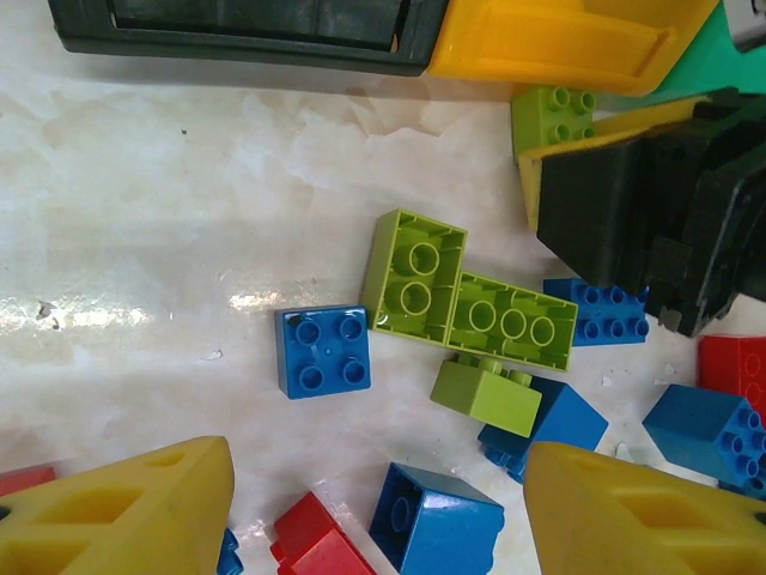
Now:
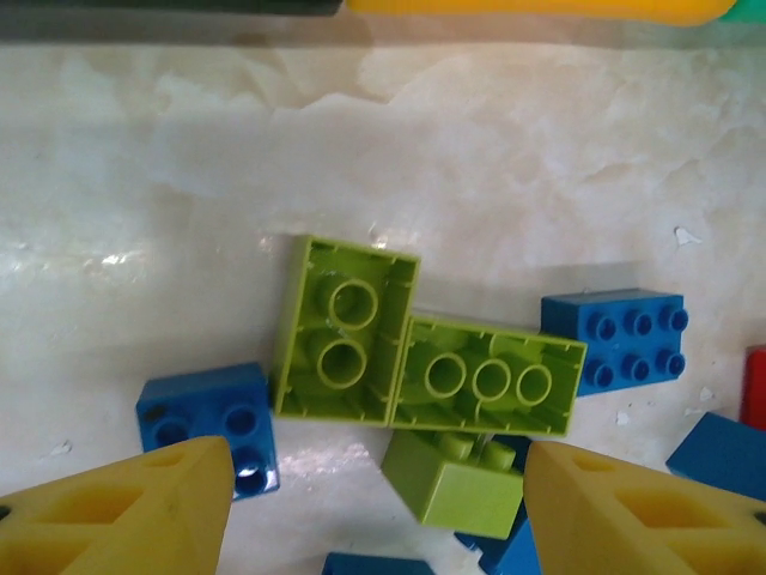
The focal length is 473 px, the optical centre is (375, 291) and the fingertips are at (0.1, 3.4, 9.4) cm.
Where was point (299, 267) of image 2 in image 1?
[391, 229]
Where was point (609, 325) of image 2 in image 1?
[593, 293]
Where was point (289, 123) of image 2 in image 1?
[377, 145]
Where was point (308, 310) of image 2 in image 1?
[396, 258]
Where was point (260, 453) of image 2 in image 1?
[359, 356]
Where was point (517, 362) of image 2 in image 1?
[530, 312]
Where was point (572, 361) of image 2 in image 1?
[568, 316]
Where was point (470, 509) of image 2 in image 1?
[502, 410]
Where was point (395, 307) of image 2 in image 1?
[450, 263]
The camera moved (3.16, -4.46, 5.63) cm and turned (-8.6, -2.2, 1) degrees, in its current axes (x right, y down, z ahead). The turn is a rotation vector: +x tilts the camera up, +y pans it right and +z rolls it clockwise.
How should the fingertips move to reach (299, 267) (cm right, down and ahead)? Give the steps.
In image 1: (391, 229)
Lens distortion: small
Without the rotation = (391, 229) rotated by (8.6, 2.2, -1) degrees = (408, 154)
Shift in y = 154 - 267 = -113 px
Pixels from centre = 154 - 291 = -137 px
Depth = (focal length × move down - pixels from centre × move ahead) / shift = (473 × (-4.46) - (-137) × 5.63) / (-113) = (-2109.58 - (-771.31)) / (-113) = -1338.27 / (-113) = 11.8 cm
Right of the camera = (x - centre x) × depth / focal length = (299 - 375) × 11.8 / 473 = -1.9 cm
Down from the camera = (y - centre y) × depth / focal length = (267 - 291) × 11.8 / 473 = -0.6 cm
From the fingertips = (right, down, depth) - fingertips = (-1.9, -0.6, 11.8) - (0.1, 3.4, 9.4) = (-2.0, -4.0, 2.4) cm
Between the fingers? no
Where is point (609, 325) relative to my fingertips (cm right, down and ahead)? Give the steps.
In image 1: (593, 293)
Lens distortion: small
Without the rotation = (593, 293) rotated by (8.6, 2.2, -1) degrees = (617, 217)
Shift in y = 217 - 325 = -108 px
Pixels from centre = 217 - 291 = -74 px
Depth = (focal length × move down - pixels from centre × move ahead) / shift = (473 × (-4.46) - (-74) × 5.63) / (-108) = (-2109.58 - (-416.62)) / (-108) = -1692.96 / (-108) = 15.7 cm
Right of the camera = (x - centre x) × depth / focal length = (609 - 375) × 15.7 / 473 = 7.8 cm
Down from the camera = (y - centre y) × depth / focal length = (325 - 291) × 15.7 / 473 = 1.1 cm
From the fingertips = (right, down, depth) - fingertips = (7.8, 1.1, 15.7) - (0.1, 3.4, 9.4) = (7.7, -2.3, 6.3) cm
Between the fingers? no
